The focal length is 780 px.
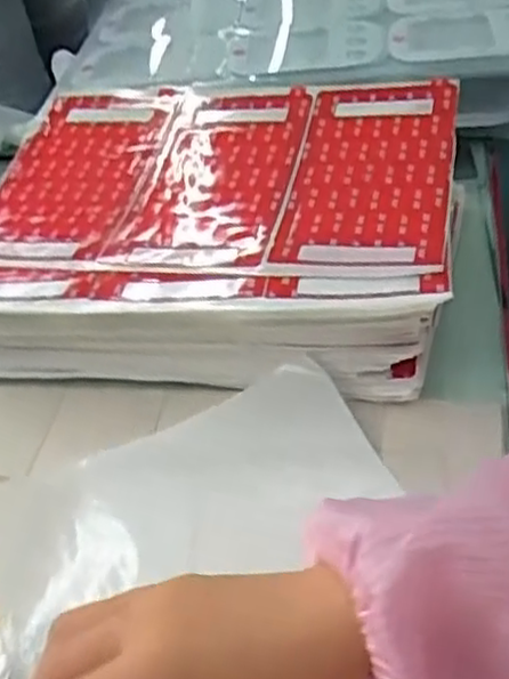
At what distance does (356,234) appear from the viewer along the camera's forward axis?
474 mm

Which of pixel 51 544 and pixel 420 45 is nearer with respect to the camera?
pixel 51 544

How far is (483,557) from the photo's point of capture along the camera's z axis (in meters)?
0.266

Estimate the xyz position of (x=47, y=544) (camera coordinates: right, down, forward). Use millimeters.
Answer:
(-111, 111, 415)

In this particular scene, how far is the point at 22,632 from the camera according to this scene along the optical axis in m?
0.375

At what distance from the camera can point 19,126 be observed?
0.801 m

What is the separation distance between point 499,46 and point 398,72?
0.321 ft

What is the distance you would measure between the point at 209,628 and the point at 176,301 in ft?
0.716

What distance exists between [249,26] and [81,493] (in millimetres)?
498

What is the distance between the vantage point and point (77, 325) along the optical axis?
46.2 cm

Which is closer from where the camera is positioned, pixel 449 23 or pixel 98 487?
pixel 98 487

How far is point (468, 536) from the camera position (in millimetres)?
271

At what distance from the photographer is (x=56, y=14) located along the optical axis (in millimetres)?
935

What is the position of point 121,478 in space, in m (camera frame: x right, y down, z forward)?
(-0.075, 0.079, 0.438)

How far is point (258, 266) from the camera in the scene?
460 mm

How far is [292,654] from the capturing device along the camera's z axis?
0.267 m

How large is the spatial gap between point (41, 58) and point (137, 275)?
464mm

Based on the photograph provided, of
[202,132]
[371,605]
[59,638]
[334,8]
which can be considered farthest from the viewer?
[334,8]

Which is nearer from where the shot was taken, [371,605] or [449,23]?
[371,605]

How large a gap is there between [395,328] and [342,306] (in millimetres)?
31

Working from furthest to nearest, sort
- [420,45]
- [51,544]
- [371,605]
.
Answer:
[420,45] > [51,544] > [371,605]

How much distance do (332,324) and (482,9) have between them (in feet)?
1.441

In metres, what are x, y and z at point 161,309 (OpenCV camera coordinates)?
(-0.051, -0.015, 0.445)
